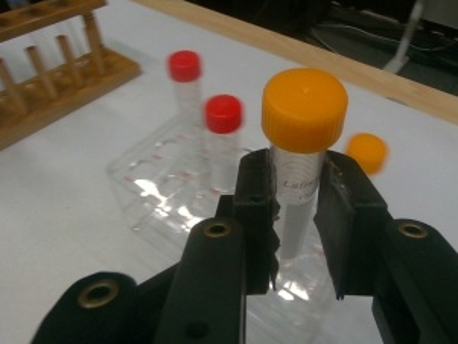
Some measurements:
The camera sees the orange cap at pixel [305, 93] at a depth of 2.6 in.
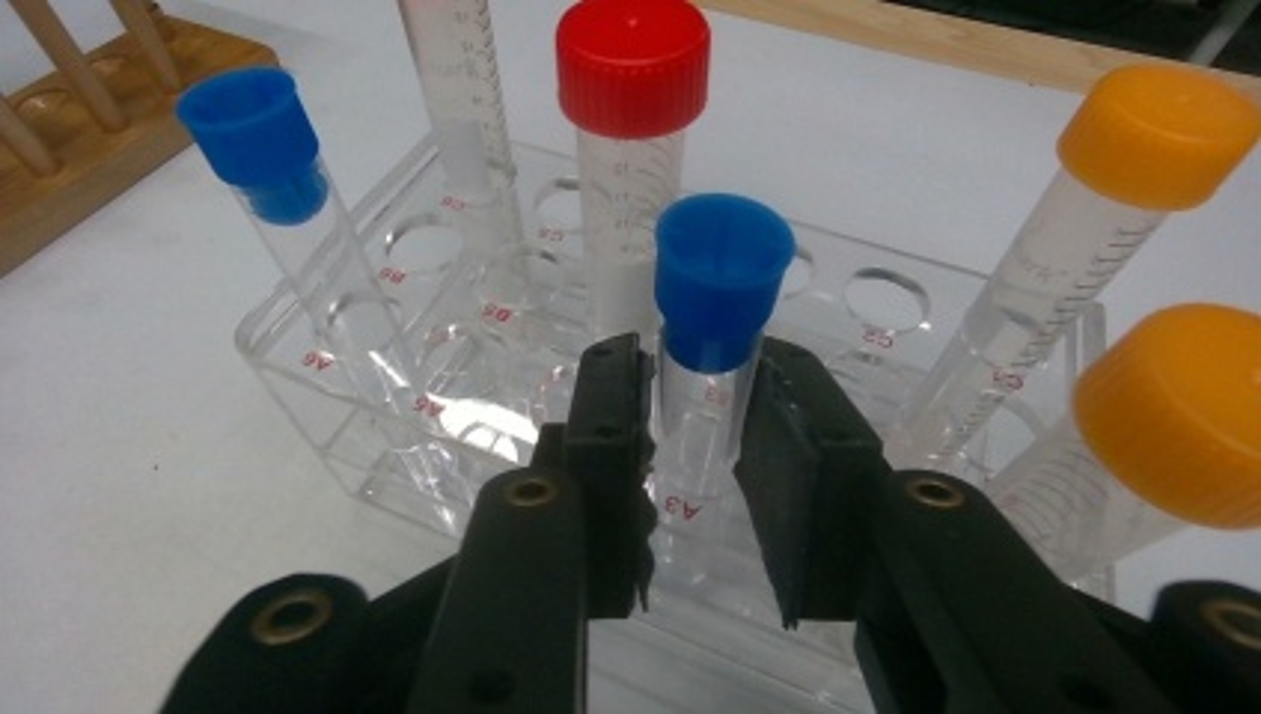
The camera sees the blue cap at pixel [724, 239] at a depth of 2.5 in.
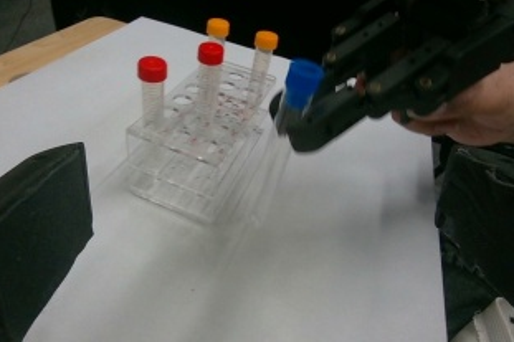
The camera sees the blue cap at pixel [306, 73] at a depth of 6.6 in.
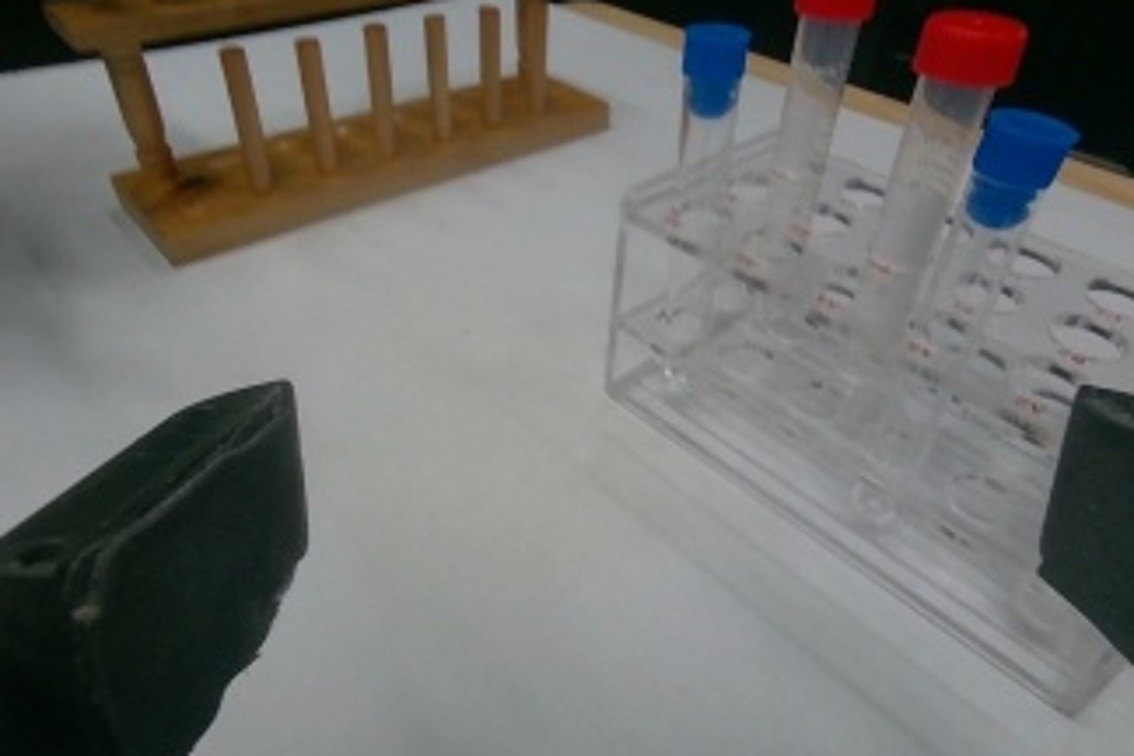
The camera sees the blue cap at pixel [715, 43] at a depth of 7.2 in.
